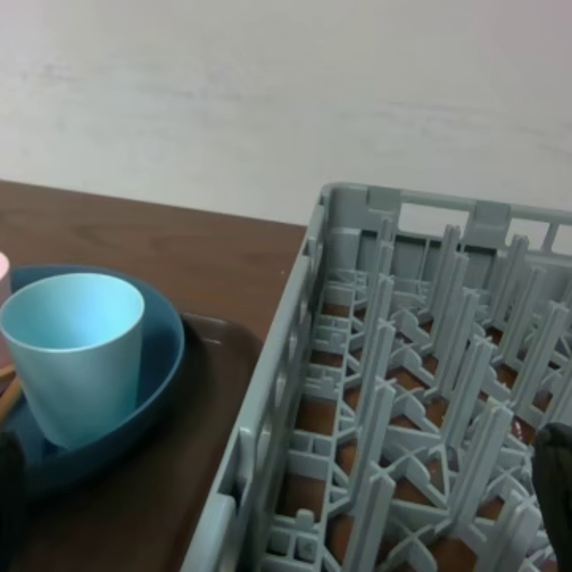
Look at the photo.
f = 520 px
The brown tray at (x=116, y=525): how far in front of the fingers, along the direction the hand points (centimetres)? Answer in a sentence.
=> The fingertips would draw even with the brown tray at (x=116, y=525) after a forward move of 11.9 centimetres.
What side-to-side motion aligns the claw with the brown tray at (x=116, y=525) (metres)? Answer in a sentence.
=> The lateral move that lines the hand up with the brown tray at (x=116, y=525) is 0.080 metres to the left.
